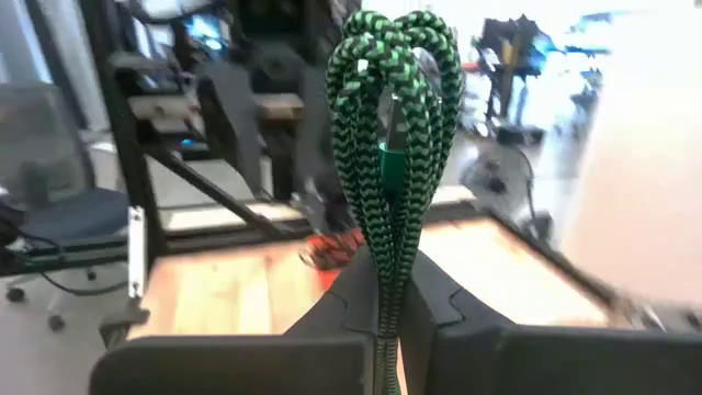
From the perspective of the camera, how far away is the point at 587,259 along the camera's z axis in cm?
35.7

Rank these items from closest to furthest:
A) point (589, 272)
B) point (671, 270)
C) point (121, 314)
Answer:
1. point (671, 270)
2. point (589, 272)
3. point (121, 314)

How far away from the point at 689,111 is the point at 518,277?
0.425 meters

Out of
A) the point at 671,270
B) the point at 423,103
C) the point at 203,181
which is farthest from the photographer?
the point at 203,181

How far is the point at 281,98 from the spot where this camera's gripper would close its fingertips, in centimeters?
14.5

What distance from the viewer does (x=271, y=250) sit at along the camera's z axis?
2.316ft

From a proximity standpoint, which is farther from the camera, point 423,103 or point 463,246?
point 463,246

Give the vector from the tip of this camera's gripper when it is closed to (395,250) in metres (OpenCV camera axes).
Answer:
(0.001, -0.006, -0.022)

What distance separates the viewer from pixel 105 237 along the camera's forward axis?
0.700 metres

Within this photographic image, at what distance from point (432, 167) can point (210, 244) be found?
0.687 meters

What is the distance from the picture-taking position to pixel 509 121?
4308 mm

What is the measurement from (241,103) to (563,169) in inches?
176.45

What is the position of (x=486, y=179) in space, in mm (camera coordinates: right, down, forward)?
(1003, -148, 2569)

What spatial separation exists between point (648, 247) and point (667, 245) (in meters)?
0.013

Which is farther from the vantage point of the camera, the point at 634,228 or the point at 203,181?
the point at 203,181

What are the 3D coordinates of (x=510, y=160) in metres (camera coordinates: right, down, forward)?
(1.209, -0.291, 2.632)

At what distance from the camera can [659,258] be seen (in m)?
0.305

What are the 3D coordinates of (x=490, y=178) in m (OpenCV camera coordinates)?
(1.032, -0.156, 2.563)

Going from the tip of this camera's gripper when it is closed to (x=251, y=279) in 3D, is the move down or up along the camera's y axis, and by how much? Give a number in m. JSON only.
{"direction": "down", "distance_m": 0.121}

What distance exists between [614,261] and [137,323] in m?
0.602

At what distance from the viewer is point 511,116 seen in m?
4.303

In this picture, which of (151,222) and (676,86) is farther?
(151,222)

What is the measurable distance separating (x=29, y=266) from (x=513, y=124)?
4.551 meters

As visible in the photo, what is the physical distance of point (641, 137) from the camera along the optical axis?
0.301 meters

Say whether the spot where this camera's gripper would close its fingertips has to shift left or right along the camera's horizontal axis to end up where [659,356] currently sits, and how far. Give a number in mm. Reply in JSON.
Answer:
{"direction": "right", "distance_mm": 21}

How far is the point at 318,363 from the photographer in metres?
0.035

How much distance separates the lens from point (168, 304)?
559mm
